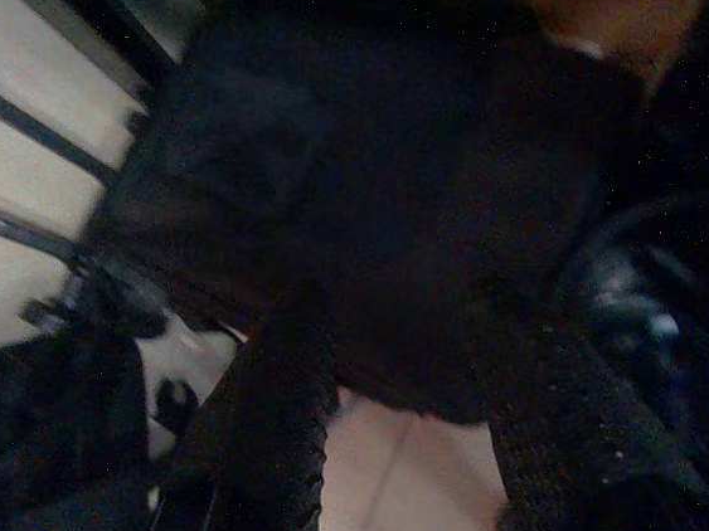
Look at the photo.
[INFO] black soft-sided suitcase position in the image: (368, 199)
